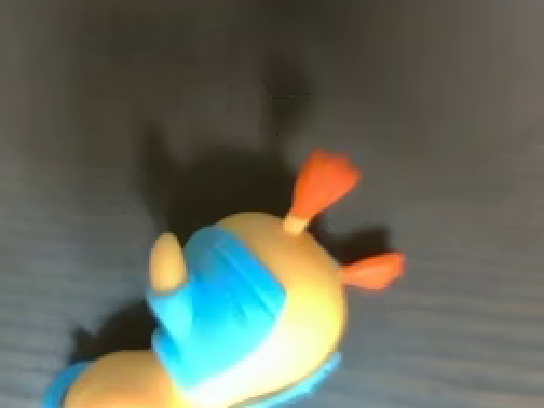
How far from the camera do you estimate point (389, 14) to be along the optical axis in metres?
0.240

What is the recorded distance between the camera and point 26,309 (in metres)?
0.225

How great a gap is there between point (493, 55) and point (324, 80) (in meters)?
0.058

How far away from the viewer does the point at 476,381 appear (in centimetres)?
24.0

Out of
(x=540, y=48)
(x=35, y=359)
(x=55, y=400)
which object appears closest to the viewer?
(x=55, y=400)

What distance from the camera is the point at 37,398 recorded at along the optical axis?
0.737ft

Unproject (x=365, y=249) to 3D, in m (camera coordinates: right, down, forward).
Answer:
(0.031, 0.016, 0.237)

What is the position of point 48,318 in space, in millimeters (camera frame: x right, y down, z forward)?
(-74, 38, 226)

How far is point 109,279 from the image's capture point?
22.8 centimetres

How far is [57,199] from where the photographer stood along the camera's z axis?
22.7 centimetres

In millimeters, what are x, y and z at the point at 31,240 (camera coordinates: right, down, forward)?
(-79, 12, 226)

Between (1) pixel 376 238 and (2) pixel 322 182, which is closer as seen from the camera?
(2) pixel 322 182

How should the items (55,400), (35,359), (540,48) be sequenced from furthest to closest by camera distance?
(540,48), (35,359), (55,400)

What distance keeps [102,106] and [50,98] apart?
1.7 cm

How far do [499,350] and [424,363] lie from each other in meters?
0.027

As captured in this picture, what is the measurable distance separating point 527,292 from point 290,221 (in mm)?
97

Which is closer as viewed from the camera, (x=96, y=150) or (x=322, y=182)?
(x=322, y=182)

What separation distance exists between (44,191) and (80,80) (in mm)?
38

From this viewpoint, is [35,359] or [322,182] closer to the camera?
[322,182]

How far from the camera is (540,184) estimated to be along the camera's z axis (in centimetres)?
24.4

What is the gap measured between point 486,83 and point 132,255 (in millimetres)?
132

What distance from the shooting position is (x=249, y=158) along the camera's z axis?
23.4 centimetres

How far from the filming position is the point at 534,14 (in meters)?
0.246
